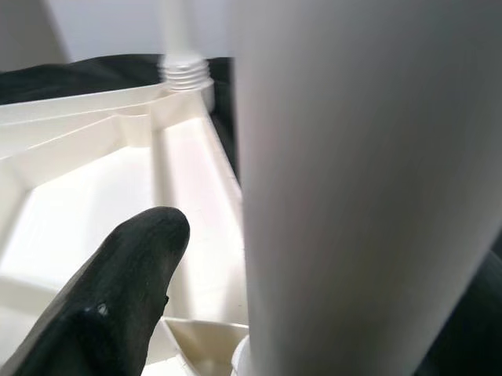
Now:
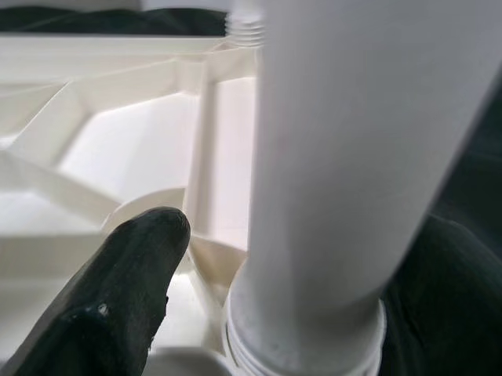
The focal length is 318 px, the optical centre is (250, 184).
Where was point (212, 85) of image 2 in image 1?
[158, 133]
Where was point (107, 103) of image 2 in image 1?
[47, 174]
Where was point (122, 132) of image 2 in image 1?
[70, 204]
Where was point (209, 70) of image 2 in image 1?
[153, 119]
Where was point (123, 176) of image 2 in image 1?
[79, 256]
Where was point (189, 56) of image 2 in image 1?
[128, 108]
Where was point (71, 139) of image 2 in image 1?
[10, 224]
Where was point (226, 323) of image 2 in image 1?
out of view
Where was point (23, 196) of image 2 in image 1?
out of view
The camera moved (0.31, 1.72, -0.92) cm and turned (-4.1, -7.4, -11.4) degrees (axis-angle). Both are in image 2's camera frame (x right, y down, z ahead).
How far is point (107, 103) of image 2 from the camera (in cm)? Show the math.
Same point in image 1: (47, 174)
Lens distortion: small
With the camera's turn undone = (47, 174) rotated by (4.1, 7.4, 11.4) degrees = (107, 119)
Shift in y = 119 - 103 = 16 px
Pixels from centre = 119 - 184 = -65 px
Depth = (focal length × move down - pixels from centre × move ahead) / shift = (318 × 1.72 - (-65) × (-0.92)) / 16 = (546.96 - 59.8) / 16 = 487.16 / 16 = 30.4 cm
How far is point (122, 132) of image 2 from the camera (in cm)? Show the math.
Same point in image 1: (70, 204)
Lens distortion: small
With the camera's turn undone = (70, 204) rotated by (4.1, 7.4, 11.4) degrees = (122, 151)
Shift in y = 151 - 132 = 19 px
Pixels from centre = 151 - 184 = -33 px
Depth = (focal length × move down - pixels from centre × move ahead) / shift = (318 × 1.72 - (-33) × (-0.92)) / 19 = (546.96 - 30.36) / 19 = 516.6 / 19 = 27.2 cm
